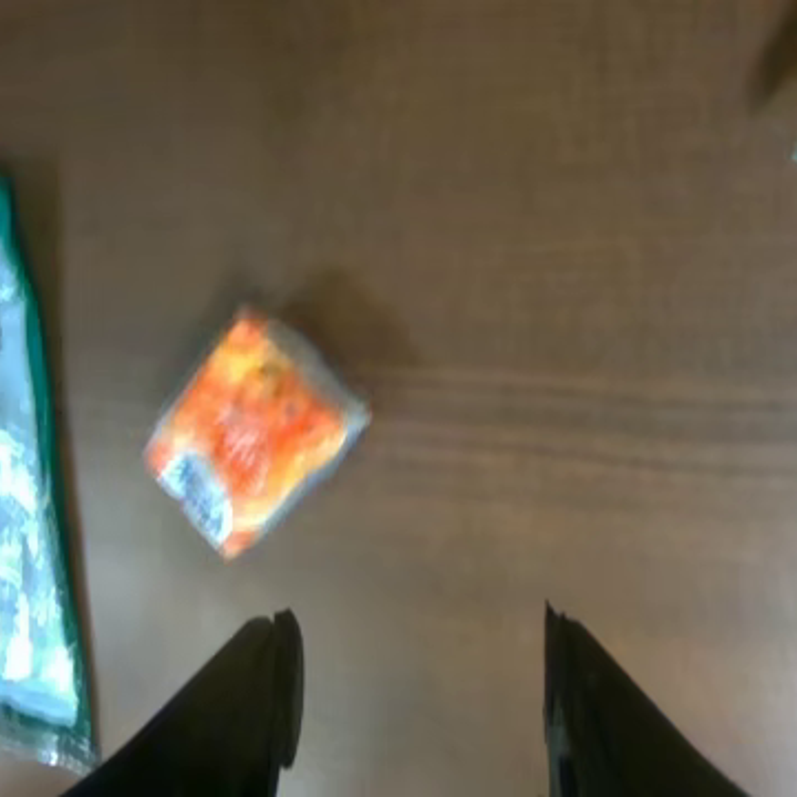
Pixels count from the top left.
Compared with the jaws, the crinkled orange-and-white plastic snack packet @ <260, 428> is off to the left.
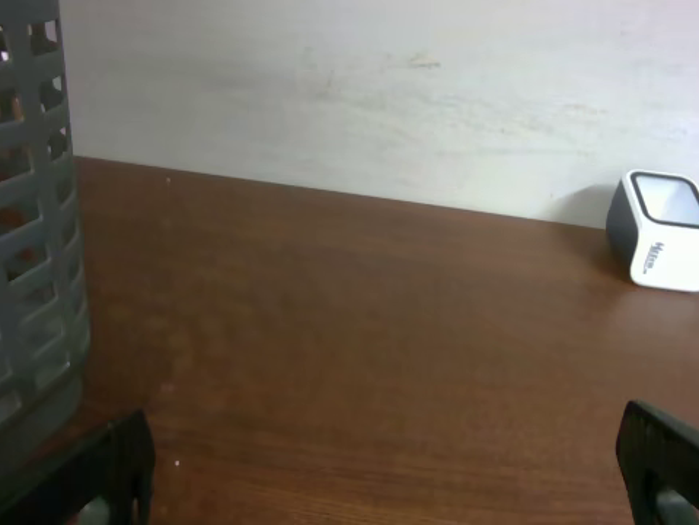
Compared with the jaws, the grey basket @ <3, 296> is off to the left.
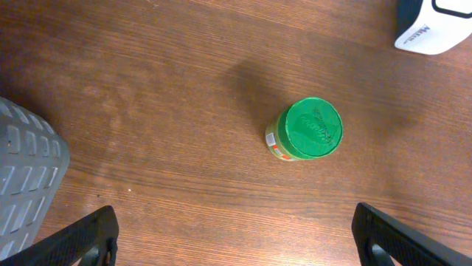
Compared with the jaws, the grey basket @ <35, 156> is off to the left.
